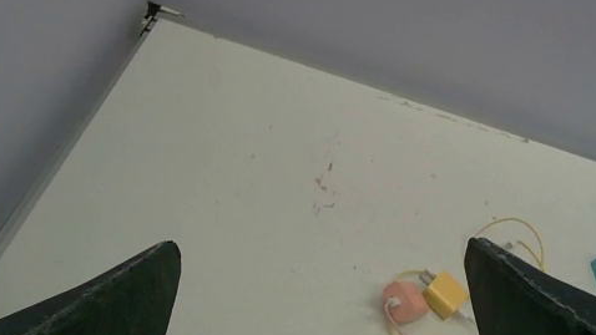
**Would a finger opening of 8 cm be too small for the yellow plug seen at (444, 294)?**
No

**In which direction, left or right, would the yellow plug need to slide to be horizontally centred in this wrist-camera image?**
left

